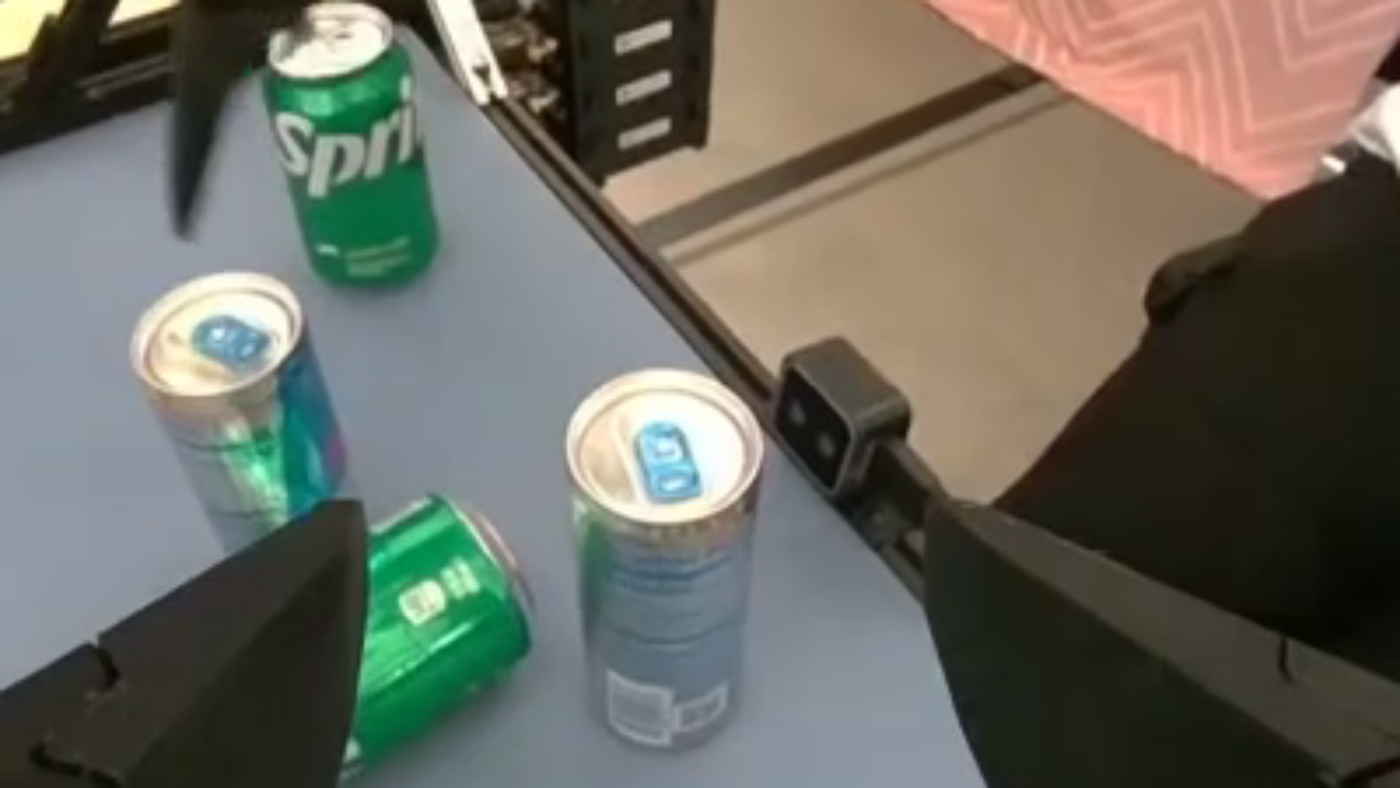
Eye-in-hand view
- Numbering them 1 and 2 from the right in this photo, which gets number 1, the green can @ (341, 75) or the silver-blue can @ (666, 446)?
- The silver-blue can
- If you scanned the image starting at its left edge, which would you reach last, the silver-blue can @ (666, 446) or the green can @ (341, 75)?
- The silver-blue can
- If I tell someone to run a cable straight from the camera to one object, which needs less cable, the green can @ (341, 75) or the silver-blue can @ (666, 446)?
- The silver-blue can
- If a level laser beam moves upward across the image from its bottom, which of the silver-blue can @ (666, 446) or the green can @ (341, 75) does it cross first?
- The silver-blue can
